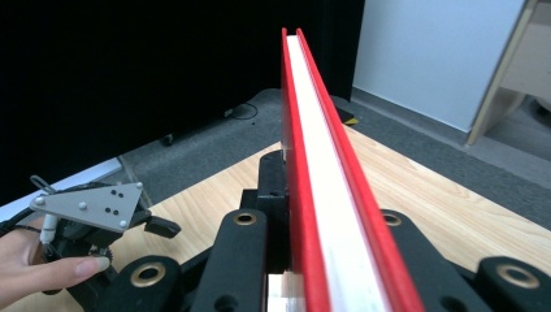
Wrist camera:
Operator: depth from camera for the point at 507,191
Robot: Close to 1.17 metres.
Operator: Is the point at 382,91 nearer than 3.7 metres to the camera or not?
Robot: yes
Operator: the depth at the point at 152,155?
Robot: It's about 1.57 metres away.
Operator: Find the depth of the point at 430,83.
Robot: Approximately 1.42 metres.
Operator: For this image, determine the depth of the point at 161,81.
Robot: Around 1.30 metres.
